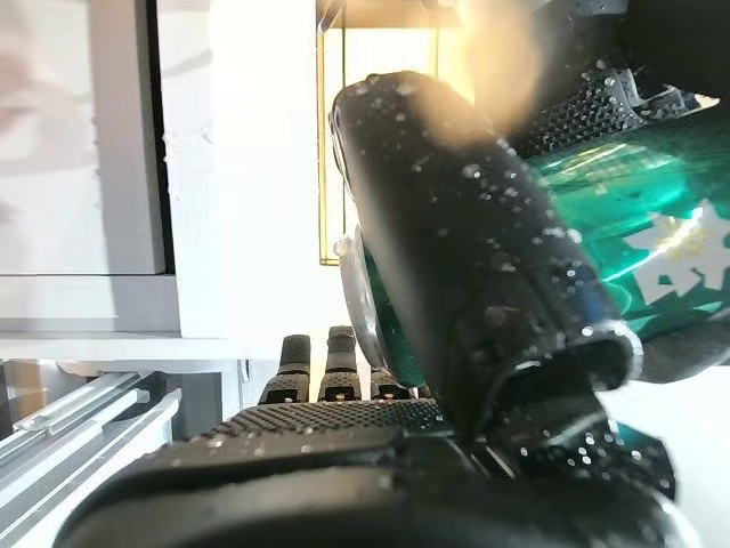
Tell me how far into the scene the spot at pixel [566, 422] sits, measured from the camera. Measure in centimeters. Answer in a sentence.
The range from the camera to the spot at pixel [566, 422] is 4.5 centimetres.
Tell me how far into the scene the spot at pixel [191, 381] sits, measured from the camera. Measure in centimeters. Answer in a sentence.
The range from the camera to the spot at pixel [191, 381] is 39.0 centimetres.
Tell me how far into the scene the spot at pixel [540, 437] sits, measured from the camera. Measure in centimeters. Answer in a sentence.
The range from the camera to the spot at pixel [540, 437] is 4.5 centimetres.
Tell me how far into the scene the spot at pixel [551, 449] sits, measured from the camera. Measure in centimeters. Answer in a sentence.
The range from the camera to the spot at pixel [551, 449] is 4.5 centimetres.
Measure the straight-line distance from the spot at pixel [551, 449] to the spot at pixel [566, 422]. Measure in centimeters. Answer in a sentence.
The Euclidean distance from the spot at pixel [551, 449] to the spot at pixel [566, 422] measures 0.4 centimetres.
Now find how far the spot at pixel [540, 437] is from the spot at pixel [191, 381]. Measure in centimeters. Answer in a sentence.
As the crow flies, the spot at pixel [191, 381] to the spot at pixel [540, 437] is 41.8 centimetres.
